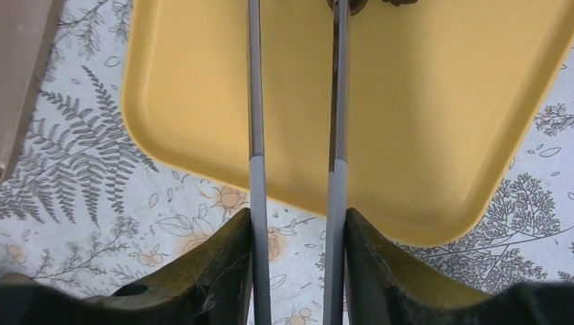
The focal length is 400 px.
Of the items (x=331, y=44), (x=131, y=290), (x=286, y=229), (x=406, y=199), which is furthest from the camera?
(x=286, y=229)

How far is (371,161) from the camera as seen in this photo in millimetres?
234

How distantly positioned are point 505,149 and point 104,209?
260mm

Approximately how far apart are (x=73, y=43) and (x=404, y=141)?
0.206 meters

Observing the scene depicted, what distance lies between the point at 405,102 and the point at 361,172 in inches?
1.89

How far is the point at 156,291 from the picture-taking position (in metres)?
0.072

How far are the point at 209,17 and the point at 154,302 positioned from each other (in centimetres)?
19.0

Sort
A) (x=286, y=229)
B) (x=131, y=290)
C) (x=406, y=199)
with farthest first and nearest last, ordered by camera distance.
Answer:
(x=286, y=229)
(x=406, y=199)
(x=131, y=290)

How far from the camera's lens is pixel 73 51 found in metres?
0.245

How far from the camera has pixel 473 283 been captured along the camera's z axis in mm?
254

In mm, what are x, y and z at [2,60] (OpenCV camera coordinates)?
(-178, -64, 252)

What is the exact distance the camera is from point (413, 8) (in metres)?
0.205

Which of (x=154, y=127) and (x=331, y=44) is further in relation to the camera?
(x=154, y=127)

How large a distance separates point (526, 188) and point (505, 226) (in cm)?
2.7

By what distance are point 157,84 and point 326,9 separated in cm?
10.8

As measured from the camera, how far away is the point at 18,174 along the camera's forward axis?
0.921 feet

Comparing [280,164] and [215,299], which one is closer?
[215,299]

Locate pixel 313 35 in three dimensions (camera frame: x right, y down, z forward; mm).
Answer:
(15, -69, 217)

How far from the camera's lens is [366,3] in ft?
0.682

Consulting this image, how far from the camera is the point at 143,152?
260 mm

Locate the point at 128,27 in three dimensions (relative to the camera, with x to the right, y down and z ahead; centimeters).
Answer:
(-9.2, -7.9, 23.5)

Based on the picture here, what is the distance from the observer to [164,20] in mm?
226

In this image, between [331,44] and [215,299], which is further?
[331,44]
